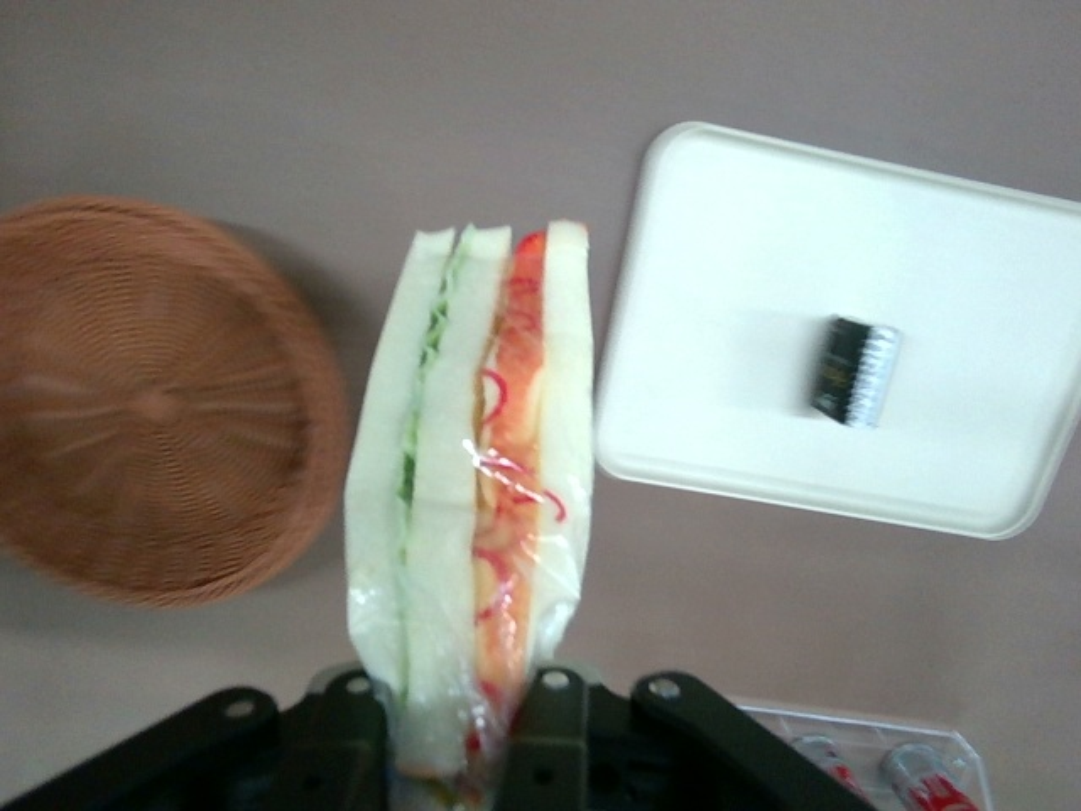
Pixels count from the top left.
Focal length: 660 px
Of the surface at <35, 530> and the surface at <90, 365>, the surface at <90, 365> is lower.
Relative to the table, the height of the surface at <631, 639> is 0 millimeters.
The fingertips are 350 millimeters off the table.
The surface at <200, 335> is 16 millimeters above the table.
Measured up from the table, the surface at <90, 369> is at 15 millimeters.
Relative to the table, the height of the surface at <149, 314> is 17 millimeters.
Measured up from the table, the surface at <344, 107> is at 0 millimeters.
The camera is 494 millimeters above the table.
